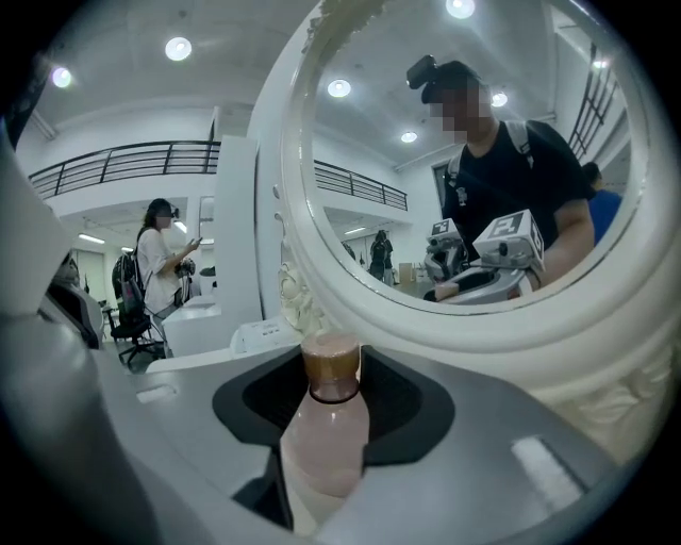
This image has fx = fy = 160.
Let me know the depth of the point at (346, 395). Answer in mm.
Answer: About 82mm.
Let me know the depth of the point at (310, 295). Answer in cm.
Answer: About 25.7cm.
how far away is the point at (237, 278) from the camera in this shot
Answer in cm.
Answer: About 85.6cm.
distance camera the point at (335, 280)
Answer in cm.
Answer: About 18.5cm.
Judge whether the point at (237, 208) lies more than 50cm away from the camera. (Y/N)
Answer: Y.
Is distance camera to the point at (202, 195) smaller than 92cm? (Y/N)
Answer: N.
